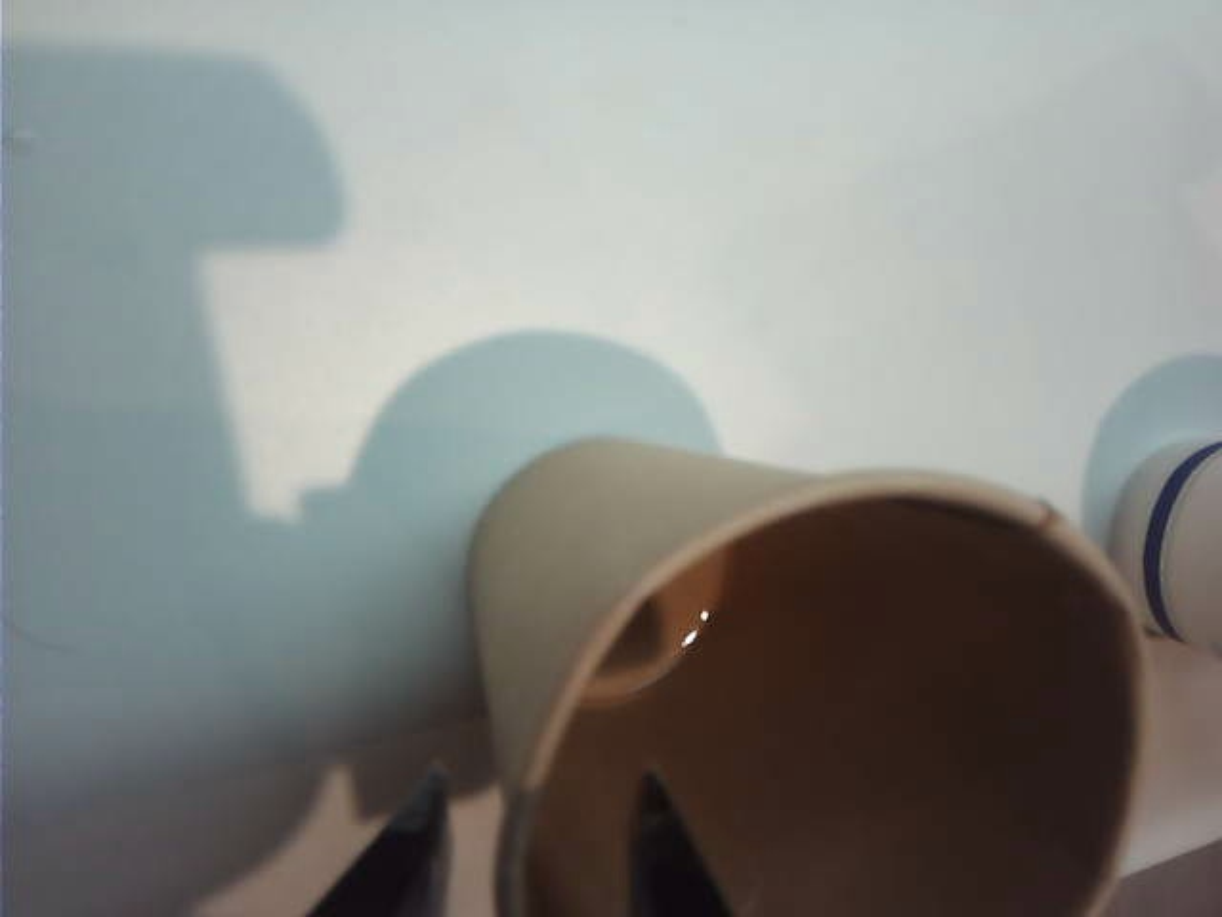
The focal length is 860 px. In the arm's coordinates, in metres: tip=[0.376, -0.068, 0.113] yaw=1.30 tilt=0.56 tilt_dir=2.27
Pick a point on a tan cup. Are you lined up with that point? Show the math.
Tan cup: at (871, 677)
Going straight down, the gripper lands at: (443, 630)
Error right in the image ≈ 0.062 m
Error up in the image ≈ 0.002 m
Image right, in the arm's axes = (cos(yaw), sin(yaw)) = (cos(1.30), sin(1.30)) = (0.267, 0.964)
Image up, in the arm's axes = (-sin(yaw), cos(yaw)) = (-0.964, 0.267)
Move = error right × image right + error up × image up = 0.062 × (0.267, 0.964) + 0.002 × (-0.964, 0.267) = (0.015, 0.060) m
Target = tip + move = (0.376, -0.068) + (0.015, 0.060) = (0.391, -0.008) m
Length of the move = √(0.015² + 0.060²) = 0.062 m
Lined up (within 0.02 m)? 0.062 ≥ 0.02, so no
